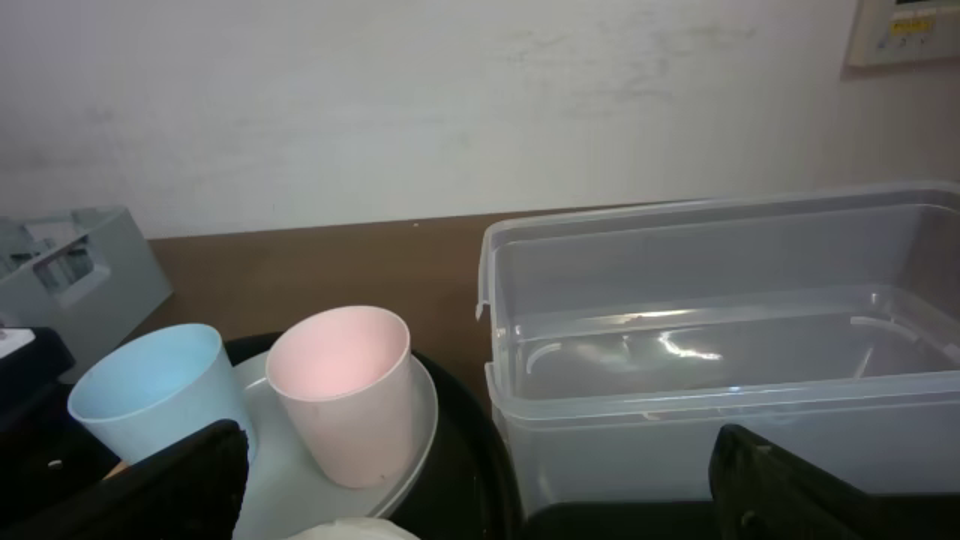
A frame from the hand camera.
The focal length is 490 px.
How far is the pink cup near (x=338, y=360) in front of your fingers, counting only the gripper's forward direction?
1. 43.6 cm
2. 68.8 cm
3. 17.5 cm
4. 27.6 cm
3
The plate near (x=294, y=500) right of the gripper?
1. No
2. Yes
1
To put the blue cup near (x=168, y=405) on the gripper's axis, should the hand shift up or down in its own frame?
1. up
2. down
2
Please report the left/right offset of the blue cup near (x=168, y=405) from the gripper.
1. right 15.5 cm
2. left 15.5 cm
2
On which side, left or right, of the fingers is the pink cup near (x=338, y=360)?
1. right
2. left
2
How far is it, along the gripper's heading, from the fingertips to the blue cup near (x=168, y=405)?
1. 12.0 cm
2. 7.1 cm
1
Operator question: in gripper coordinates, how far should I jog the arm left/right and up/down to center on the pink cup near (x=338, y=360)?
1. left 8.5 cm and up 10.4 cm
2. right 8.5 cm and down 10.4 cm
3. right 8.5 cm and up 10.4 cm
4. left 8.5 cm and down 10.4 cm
4
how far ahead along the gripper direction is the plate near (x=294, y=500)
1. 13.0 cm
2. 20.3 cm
1
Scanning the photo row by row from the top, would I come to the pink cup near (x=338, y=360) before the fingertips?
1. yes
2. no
1
